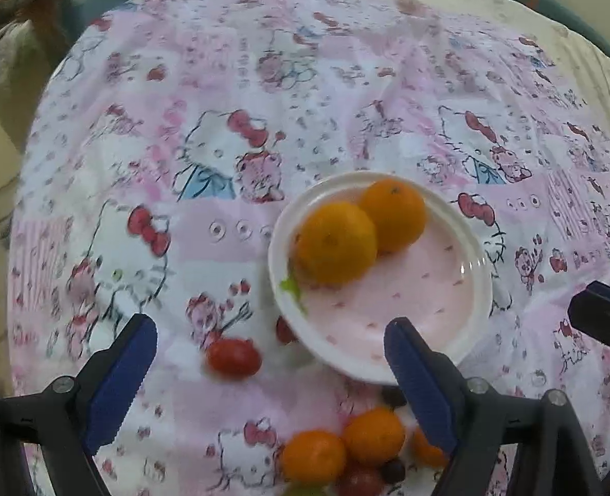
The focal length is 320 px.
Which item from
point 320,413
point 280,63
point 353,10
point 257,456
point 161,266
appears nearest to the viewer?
point 257,456

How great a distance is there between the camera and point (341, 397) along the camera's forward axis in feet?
0.714

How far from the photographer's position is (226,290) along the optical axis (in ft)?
0.788

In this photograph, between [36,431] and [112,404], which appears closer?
[36,431]

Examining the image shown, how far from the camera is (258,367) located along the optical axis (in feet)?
0.691

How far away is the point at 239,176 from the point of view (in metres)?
0.291

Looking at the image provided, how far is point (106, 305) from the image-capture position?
0.659ft

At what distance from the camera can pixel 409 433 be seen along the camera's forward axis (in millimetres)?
208

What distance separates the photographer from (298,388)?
216mm

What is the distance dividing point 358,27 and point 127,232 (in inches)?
18.92

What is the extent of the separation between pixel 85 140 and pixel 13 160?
1127 mm

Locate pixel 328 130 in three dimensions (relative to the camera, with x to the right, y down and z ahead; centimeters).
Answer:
(2.8, -12.7, 32.9)

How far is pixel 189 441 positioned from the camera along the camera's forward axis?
17.7 cm

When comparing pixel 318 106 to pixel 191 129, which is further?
pixel 318 106

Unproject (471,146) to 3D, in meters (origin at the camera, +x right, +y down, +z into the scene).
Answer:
(0.220, -0.127, 0.357)

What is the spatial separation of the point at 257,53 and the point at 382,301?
0.377 metres

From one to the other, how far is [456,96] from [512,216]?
0.696ft

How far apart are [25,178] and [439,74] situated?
1.924 ft

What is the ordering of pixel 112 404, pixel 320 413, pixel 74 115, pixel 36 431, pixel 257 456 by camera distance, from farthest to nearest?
pixel 74 115
pixel 320 413
pixel 257 456
pixel 112 404
pixel 36 431

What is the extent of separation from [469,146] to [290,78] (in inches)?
9.94

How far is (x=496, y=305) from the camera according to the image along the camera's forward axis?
10.30 inches

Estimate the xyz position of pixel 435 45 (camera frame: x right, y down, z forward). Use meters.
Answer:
(0.239, -0.345, 0.437)

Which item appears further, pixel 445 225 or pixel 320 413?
pixel 445 225
